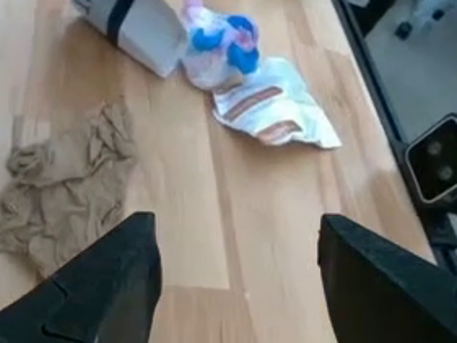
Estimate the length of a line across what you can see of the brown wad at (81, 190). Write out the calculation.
Real span ≈ 5.3 cm
Edge pixels: (9, 173), (124, 200)
Span in pixels = √((124 − 9)² + (200 − 173)²) = 118 px
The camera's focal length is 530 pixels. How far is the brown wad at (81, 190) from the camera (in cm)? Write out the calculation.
Depth = focal length × real span ÷ span in pixels = 530 × 5.3 ÷ 118 = 23.8 cm
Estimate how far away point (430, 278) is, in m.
0.075
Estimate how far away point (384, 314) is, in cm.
7.8
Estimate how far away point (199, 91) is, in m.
0.323
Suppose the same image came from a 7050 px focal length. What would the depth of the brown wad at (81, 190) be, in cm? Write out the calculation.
Depth = focal length × real span ÷ span in pixels = 7050 × 5.3 ÷ 118 = 316.7 cm
